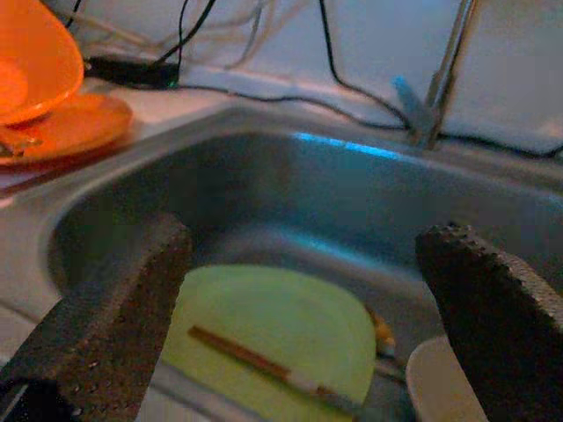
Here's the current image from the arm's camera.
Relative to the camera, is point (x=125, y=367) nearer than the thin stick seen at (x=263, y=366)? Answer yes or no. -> Yes
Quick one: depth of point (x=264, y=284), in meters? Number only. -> 0.423
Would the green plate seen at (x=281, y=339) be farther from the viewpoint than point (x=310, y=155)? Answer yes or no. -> No
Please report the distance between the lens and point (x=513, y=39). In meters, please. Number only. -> 0.401
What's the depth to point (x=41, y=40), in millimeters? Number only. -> 381
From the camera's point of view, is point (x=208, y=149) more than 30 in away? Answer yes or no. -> No
